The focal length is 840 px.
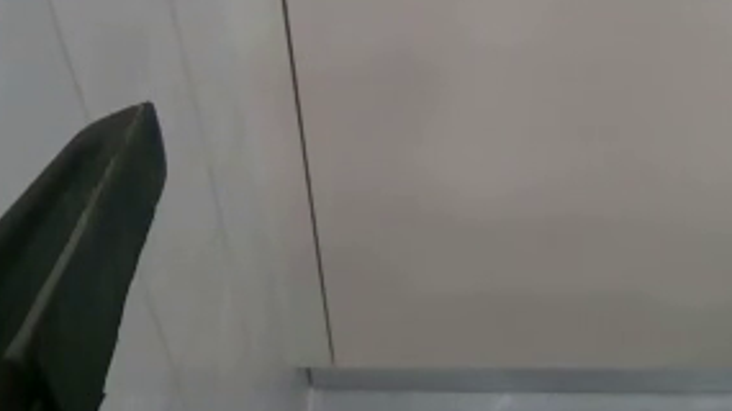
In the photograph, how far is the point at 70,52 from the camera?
26.9cm

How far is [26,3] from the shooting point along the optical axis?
0.240m

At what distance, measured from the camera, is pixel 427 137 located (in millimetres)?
563

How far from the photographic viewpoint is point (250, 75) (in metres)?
0.537

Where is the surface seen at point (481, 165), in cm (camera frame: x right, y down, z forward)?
(8.0, -2.8, 57.8)

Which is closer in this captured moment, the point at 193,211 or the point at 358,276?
the point at 193,211

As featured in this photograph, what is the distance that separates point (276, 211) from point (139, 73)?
28.7 cm

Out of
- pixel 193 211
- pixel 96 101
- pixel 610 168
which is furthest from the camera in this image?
pixel 610 168

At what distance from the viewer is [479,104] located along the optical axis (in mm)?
541

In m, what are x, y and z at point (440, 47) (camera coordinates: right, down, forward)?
(0.046, -0.098, 0.513)

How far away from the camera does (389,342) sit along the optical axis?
71.9 cm

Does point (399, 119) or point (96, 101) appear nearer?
point (96, 101)

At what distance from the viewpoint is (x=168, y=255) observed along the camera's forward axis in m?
0.379

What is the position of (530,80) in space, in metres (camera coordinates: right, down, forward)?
(0.104, -0.079, 0.525)

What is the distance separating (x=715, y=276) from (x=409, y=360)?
0.865 ft

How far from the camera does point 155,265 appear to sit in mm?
365

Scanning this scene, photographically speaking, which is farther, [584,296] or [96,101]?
[584,296]

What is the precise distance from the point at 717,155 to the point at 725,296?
156 millimetres

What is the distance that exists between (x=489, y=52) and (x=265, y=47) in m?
0.138

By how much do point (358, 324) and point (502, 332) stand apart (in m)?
0.120

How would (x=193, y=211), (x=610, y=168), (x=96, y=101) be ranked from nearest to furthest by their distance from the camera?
(x=96, y=101) < (x=193, y=211) < (x=610, y=168)

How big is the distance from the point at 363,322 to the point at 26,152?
18.90 inches

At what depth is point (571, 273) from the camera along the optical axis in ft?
2.126
